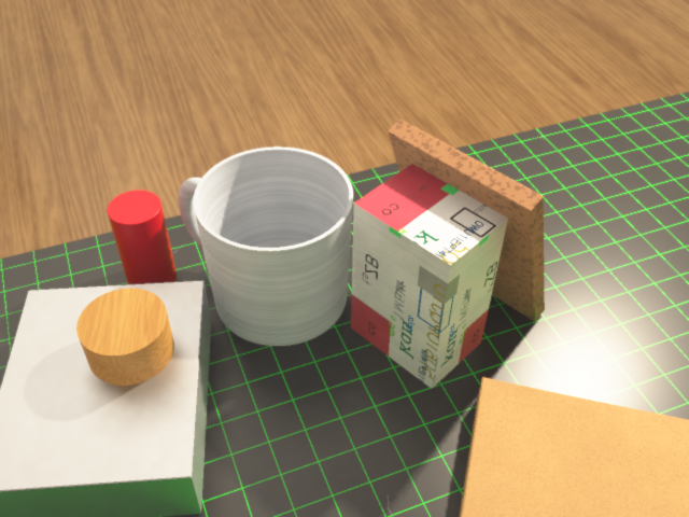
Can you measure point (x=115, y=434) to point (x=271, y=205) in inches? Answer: 8
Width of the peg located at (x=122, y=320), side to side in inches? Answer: 2
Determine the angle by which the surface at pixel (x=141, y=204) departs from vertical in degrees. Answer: 90
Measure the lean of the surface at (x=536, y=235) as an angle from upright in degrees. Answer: 1
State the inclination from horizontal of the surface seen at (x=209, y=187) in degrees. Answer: 88
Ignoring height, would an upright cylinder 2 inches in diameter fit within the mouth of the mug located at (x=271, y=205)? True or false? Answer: true
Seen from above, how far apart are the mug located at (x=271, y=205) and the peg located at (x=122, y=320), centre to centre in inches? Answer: 4
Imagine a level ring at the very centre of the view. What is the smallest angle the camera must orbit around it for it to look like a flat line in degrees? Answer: 45
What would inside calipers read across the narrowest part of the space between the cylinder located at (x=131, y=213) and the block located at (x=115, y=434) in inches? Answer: 1
